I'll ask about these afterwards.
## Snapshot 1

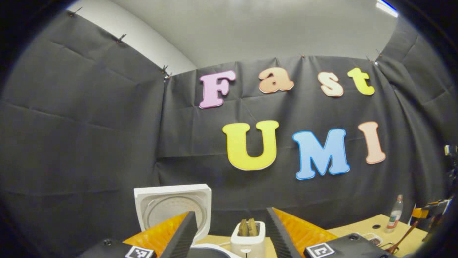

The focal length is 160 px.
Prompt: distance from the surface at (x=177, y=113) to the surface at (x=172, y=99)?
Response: 0.179m

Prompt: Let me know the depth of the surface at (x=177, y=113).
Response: 1.186m

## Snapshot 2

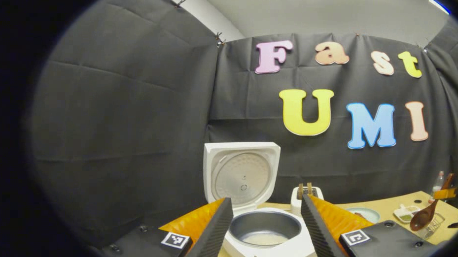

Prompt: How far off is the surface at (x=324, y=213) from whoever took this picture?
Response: 0.089m

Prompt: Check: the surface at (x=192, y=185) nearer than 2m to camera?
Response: yes

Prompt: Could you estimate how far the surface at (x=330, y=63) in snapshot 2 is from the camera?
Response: 0.838m

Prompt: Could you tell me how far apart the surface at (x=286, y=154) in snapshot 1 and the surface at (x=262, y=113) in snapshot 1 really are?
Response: 0.334m

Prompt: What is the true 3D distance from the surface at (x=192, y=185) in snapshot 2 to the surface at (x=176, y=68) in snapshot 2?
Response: 0.870m

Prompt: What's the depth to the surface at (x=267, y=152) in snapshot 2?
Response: 0.482m

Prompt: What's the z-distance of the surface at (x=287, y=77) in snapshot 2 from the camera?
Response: 0.974m

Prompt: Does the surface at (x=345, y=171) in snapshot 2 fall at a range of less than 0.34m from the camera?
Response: no

